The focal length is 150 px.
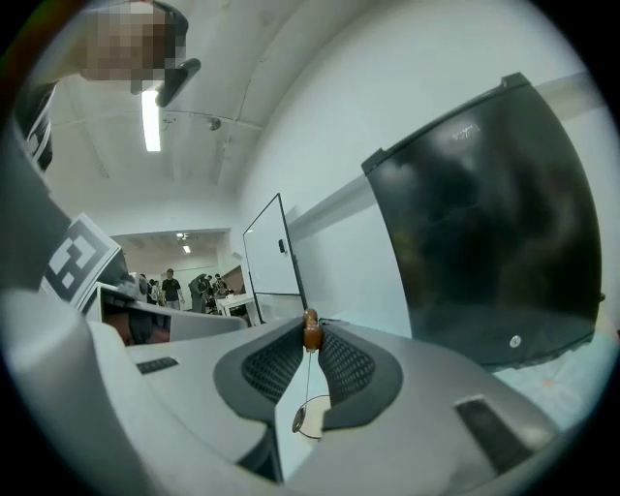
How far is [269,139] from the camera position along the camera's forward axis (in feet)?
5.222

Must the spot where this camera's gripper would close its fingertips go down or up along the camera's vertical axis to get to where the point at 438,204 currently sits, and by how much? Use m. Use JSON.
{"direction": "up", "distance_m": 0.121}

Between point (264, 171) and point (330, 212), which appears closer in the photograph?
point (330, 212)

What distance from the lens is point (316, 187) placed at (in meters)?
1.082

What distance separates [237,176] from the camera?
2630mm

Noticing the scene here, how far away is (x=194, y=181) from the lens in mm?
2398

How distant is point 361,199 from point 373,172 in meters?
0.753

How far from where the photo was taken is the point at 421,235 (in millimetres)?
220

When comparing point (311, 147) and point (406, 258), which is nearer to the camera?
point (406, 258)

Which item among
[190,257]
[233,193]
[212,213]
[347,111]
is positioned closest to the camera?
[347,111]

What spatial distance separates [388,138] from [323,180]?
523mm

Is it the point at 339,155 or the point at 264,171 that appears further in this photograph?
the point at 264,171

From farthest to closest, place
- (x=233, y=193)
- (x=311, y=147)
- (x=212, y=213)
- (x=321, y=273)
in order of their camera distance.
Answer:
(x=233, y=193) → (x=212, y=213) → (x=321, y=273) → (x=311, y=147)

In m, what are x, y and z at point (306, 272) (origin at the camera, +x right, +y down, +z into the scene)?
(-0.046, 0.279, 1.524)

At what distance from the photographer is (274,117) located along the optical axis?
147.8cm

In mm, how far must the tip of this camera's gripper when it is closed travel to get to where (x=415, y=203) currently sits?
255

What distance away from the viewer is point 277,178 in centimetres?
150.4

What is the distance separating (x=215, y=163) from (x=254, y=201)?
4.508ft

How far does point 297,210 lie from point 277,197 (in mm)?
215

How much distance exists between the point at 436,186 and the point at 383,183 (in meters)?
0.100

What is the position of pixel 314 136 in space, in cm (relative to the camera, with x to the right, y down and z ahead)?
(2.8, -89.6, 102.9)

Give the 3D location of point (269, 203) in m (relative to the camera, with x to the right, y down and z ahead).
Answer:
(-0.393, -0.405, 1.344)

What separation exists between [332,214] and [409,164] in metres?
0.974

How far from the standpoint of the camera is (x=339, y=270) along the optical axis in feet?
3.895

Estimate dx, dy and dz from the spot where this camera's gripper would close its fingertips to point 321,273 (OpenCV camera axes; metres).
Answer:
(0.102, 0.205, 1.249)

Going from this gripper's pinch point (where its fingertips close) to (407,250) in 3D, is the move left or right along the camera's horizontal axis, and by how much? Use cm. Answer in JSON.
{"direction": "right", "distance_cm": 18.6}

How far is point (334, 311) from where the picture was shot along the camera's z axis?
4.149 feet
